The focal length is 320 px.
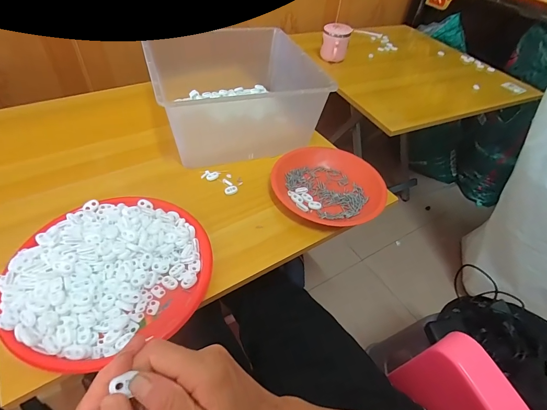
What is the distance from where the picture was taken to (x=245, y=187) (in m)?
0.549

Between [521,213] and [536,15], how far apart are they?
2.330 ft

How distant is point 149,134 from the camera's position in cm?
64.2

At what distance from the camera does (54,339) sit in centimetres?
33.3

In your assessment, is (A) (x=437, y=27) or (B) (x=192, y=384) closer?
(B) (x=192, y=384)

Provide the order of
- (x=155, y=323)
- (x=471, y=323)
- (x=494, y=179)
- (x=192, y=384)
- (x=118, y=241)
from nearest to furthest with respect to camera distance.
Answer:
(x=192, y=384)
(x=155, y=323)
(x=118, y=241)
(x=471, y=323)
(x=494, y=179)

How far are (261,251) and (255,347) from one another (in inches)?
6.52

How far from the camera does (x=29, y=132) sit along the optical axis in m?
0.603

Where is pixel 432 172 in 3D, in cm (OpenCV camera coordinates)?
(66.2, -13.6, 133.0)

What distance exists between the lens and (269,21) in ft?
3.334

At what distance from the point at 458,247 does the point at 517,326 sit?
2.012 feet

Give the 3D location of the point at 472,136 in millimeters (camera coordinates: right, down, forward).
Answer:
(731, -251, 1171)

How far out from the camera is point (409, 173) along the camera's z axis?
1.249 m

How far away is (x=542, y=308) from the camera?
2.449 feet

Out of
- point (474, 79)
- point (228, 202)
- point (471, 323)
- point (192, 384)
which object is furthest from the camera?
point (474, 79)

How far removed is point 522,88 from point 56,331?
3.776ft

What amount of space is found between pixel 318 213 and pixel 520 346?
41.5 centimetres

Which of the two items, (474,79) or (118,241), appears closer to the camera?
(118,241)

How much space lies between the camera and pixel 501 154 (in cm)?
108.3

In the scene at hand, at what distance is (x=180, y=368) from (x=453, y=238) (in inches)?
45.82

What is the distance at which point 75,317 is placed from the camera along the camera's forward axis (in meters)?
0.353

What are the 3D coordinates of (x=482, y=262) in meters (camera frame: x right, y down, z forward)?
(0.567, 0.156, 0.863)

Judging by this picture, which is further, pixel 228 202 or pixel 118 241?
pixel 228 202
